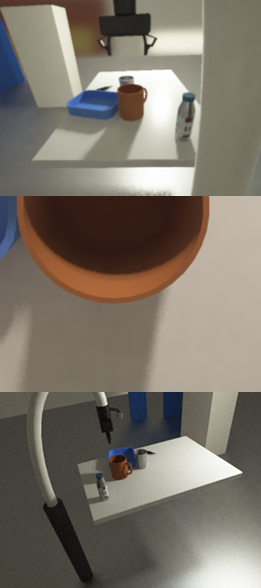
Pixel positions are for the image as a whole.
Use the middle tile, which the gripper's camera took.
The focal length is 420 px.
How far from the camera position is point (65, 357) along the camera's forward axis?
0.342 metres

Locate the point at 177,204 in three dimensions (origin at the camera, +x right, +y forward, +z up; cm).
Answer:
(3.1, 27.7, 5.9)

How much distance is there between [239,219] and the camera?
0.308 m

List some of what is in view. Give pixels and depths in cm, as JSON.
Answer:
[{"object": "mug", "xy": [114, 206], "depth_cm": 29.7}]

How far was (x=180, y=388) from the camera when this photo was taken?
35.6 cm

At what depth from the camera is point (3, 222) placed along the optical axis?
11.76 inches

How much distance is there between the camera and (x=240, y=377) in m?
0.355

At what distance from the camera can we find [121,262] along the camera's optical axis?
276 millimetres

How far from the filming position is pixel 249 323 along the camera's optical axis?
13.28 inches

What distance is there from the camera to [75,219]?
299mm

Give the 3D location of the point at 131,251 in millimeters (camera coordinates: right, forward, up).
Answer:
(1, 295, 30)
